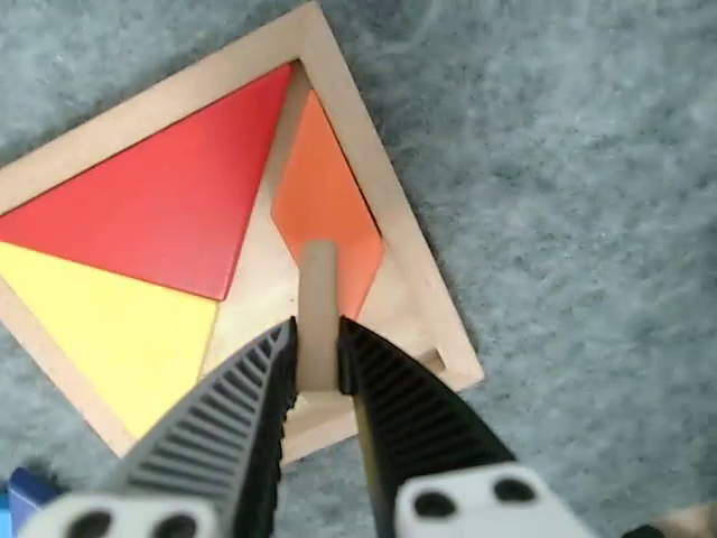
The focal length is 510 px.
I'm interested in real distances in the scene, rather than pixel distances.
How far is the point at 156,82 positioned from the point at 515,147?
0.288ft

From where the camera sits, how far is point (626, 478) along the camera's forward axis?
184 mm

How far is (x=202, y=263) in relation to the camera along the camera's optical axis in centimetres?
13.6

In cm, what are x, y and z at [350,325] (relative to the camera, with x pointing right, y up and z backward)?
(0.1, -1.4, -11.9)

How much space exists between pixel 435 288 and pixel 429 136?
4.0 cm

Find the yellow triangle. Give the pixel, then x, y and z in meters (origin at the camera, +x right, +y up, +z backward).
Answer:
[112,335], at (-0.068, -0.020, -0.147)

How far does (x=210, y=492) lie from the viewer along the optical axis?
7.6 centimetres

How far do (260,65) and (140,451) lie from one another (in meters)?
0.081

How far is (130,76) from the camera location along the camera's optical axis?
121 millimetres

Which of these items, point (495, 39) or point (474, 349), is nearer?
point (495, 39)

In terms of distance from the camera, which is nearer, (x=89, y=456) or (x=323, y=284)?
(x=323, y=284)

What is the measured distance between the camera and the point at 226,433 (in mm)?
87

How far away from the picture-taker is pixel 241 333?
0.499 ft

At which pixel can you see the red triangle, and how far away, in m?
(169, 207), 0.128 m

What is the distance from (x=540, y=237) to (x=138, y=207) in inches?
4.13

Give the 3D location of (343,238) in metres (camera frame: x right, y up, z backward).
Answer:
(-0.001, 0.007, -0.132)

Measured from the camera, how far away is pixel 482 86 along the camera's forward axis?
119mm

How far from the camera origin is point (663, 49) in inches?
4.50
